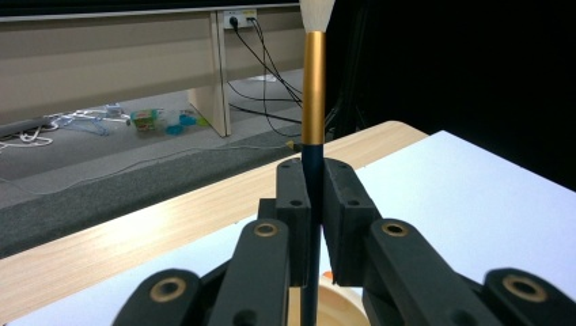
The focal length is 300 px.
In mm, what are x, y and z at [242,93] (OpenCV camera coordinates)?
(-353, -545, 2284)

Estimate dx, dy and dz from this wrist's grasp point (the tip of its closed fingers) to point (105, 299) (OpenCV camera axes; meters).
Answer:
(-0.165, 0.108, 0.135)

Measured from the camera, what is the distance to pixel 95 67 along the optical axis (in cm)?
121.5

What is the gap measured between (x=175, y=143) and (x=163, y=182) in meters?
0.347

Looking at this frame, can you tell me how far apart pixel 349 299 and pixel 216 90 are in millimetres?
1604

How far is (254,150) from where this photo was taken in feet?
5.485

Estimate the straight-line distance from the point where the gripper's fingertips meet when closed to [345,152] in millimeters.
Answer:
379

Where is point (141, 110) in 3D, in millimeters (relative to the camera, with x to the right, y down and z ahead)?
(-947, -341, 1903)

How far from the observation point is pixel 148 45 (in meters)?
1.278

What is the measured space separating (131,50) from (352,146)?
3.848 ft

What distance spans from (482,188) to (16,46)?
145.8 cm

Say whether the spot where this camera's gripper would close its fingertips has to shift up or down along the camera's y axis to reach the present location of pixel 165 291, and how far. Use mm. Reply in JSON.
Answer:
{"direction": "down", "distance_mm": 17}

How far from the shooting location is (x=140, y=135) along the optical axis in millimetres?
1750

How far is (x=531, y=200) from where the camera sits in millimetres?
371

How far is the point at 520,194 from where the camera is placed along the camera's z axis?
379 mm

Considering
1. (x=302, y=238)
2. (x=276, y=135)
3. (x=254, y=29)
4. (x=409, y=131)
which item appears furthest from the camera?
(x=276, y=135)

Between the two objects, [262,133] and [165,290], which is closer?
[165,290]

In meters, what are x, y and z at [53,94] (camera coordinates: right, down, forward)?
(-0.951, -0.280, 1.185)

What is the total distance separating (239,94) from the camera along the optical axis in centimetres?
225.3

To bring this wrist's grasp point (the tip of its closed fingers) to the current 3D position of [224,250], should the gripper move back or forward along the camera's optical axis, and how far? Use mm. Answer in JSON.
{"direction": "forward", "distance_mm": 179}

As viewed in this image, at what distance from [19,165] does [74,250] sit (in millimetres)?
1631

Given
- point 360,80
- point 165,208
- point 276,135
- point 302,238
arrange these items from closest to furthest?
point 302,238 < point 165,208 < point 360,80 < point 276,135

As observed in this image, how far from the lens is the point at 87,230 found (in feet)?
1.095

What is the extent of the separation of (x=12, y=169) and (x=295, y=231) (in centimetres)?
194.4

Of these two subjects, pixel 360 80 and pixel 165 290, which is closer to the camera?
pixel 165 290

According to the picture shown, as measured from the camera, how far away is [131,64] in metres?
1.282
